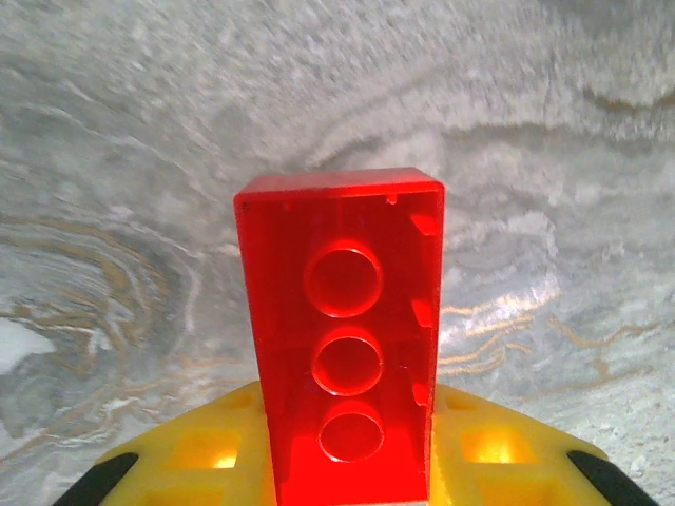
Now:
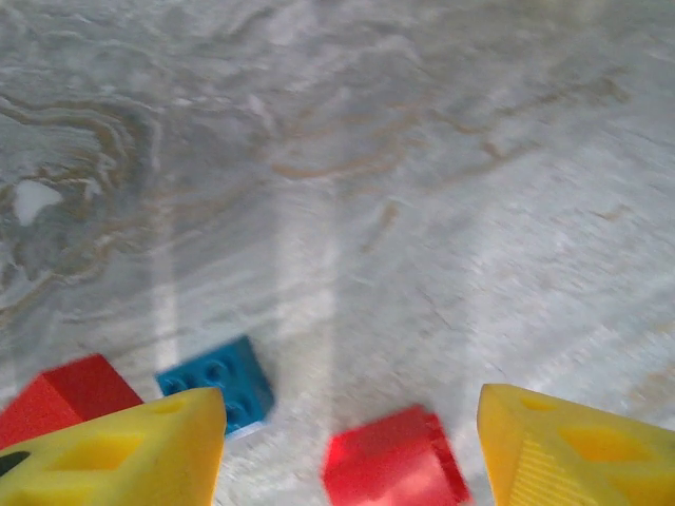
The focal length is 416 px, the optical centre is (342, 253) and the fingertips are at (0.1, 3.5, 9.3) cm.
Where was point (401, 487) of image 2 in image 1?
out of view
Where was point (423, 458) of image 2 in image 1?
out of view
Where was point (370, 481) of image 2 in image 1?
out of view
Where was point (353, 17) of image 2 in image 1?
[488, 176]
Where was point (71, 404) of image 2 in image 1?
out of view
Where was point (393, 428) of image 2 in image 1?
out of view
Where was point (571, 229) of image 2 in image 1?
[650, 452]
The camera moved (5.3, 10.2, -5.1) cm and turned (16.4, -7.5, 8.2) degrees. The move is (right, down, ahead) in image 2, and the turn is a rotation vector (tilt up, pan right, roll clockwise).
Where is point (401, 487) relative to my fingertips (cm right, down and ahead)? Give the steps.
Same point in image 1: out of view, so can't triangulate
Depth ≈ 13.3 cm
Right of the camera = (x - centre x) * depth / focal length = (401 - 342) * 13.3 / 416 = 1.9 cm
Down from the camera = (y - centre y) * depth / focal length = (487 - 253) * 13.3 / 416 = 7.5 cm
From the fingertips = (right, down, depth) - fingertips = (1.9, 7.5, 13.3) - (0.1, 3.5, 9.3) = (1.8, 4.0, 4.0) cm
Between the fingers? no
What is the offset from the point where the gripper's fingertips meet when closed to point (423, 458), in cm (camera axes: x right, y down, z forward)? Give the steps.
Same point in image 1: out of view, so can't triangulate
Depth ≈ 13.3 cm
Right of the camera = (x - centre x) * depth / focal length = (423 - 342) * 13.3 / 416 = 2.6 cm
Down from the camera = (y - centre y) * depth / focal length = (458 - 253) * 13.3 / 416 = 6.6 cm
From the fingertips = (right, down, depth) - fingertips = (2.6, 6.6, 13.3) - (0.1, 3.5, 9.3) = (2.5, 3.1, 4.0) cm
Between the fingers? no
